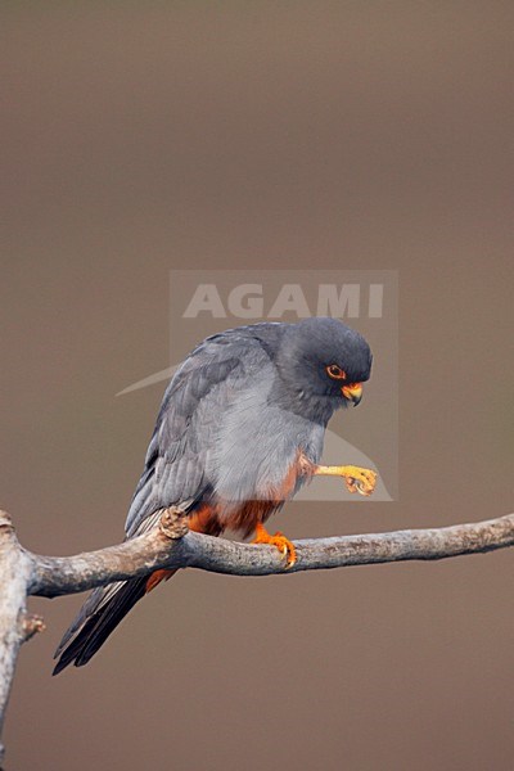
Q1. What's the depth to the falcon?
A1. About 97.3 cm.

Q2. What's the distance from my viewpoint to point 469,533?
A2. I'd estimate 95.2 cm.

Q3. Does point 242,441 fall at a range of less than 50 cm from the camera? (yes/no)
A3. No

Q4. Looking at this photo, what's the depth of point 208,392?
A4. Close to 100.8 cm.

Q5. Find the depth of point 246,501.
A5. It's about 98.3 cm away.

